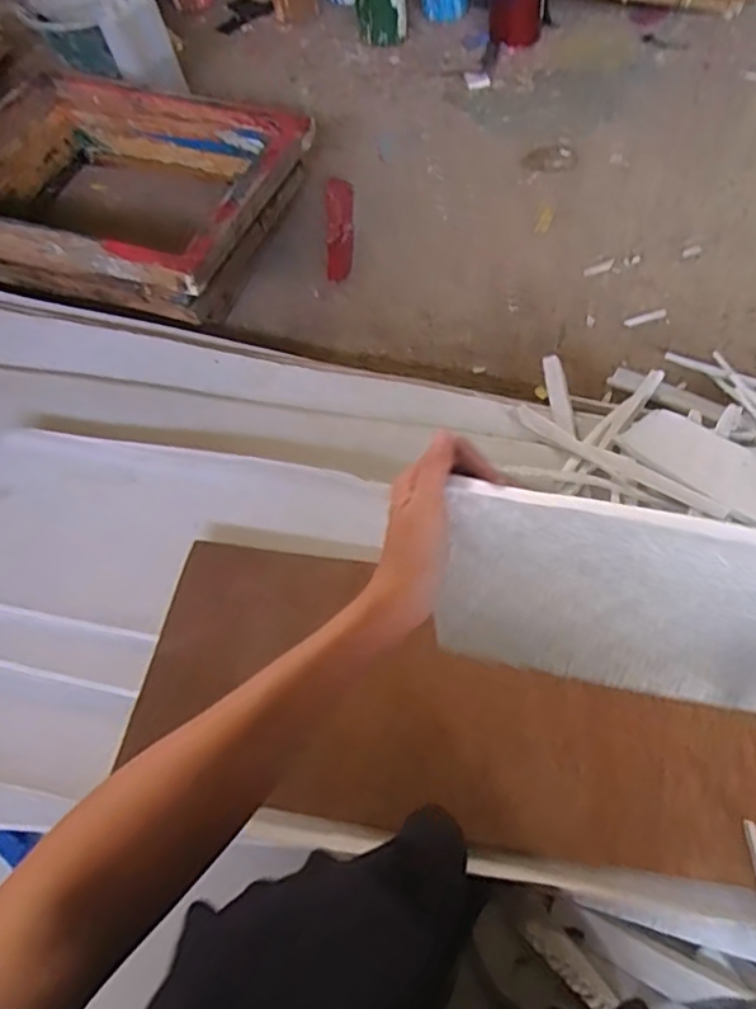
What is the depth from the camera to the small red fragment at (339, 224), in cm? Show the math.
Edges: (338, 178), (340, 283)
Physical span across the line of sight ~ 17.2 cm
Apparent span = sqrt((340 - 338)**2 + (283 - 178)**2) = 105 px
Focal length ~ 710 px
Depth = focal length * physical span / apparent span = 710 * 17.2 / 105 = 116.3 cm
